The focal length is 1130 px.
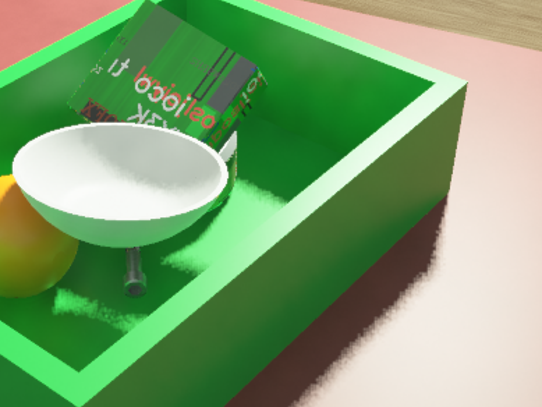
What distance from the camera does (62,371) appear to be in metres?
0.433

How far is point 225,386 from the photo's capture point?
1.695 ft

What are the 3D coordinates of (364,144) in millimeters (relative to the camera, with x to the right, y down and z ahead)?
(46, -30, 564)

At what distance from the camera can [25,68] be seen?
606mm

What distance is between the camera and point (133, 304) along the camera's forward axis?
0.569 meters

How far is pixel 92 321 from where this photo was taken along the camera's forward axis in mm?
558

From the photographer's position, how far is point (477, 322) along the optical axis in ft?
1.893

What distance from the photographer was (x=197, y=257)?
0.600 metres

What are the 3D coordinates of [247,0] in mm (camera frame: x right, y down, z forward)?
(-14, -123, 679)

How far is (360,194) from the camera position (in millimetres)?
556

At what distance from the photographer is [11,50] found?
76.5 centimetres
